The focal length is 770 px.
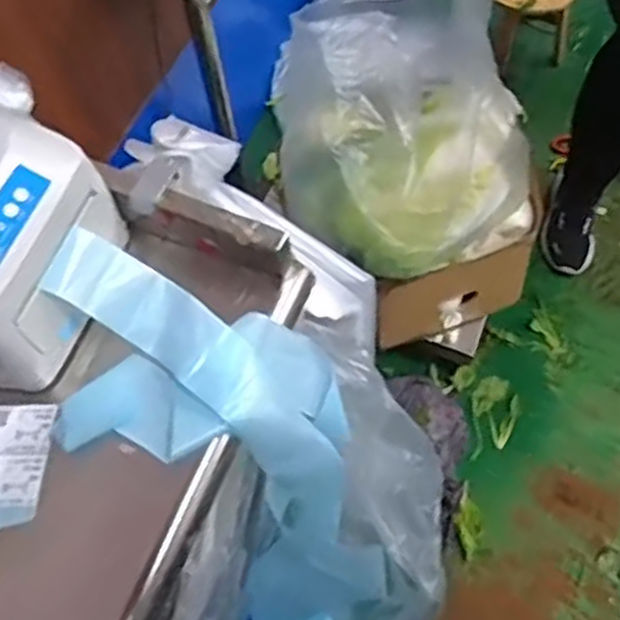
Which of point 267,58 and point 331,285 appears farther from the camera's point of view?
point 267,58

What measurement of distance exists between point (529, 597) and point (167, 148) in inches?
38.30

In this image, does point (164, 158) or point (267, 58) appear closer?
point (164, 158)

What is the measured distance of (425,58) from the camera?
1.150m

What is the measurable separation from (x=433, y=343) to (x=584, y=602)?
46.9cm

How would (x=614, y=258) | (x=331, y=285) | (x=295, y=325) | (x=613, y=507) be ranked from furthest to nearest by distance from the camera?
(x=614, y=258)
(x=613, y=507)
(x=331, y=285)
(x=295, y=325)

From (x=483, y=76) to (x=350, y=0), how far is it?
251 millimetres

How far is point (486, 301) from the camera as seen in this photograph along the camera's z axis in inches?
52.38

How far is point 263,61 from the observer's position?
173.3cm

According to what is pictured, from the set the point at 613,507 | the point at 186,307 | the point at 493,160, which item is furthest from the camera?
the point at 613,507

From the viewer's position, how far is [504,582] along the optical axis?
4.312 ft

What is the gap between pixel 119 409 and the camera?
26.36 inches

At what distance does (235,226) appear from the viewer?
687 mm

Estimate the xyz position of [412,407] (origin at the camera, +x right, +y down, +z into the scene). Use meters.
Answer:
(0.186, 0.166, 1.408)

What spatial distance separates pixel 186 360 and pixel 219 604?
0.203 m

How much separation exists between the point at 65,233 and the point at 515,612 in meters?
0.996

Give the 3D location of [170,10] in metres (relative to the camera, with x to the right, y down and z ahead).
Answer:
(-0.222, -0.476, 1.177)

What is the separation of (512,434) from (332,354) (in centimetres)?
77.9

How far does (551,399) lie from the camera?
56.45 inches

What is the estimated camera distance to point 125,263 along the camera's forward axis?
0.672 metres

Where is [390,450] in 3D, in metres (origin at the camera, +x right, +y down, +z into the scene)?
(0.082, 0.135, 0.799)

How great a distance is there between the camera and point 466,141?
1.095 m
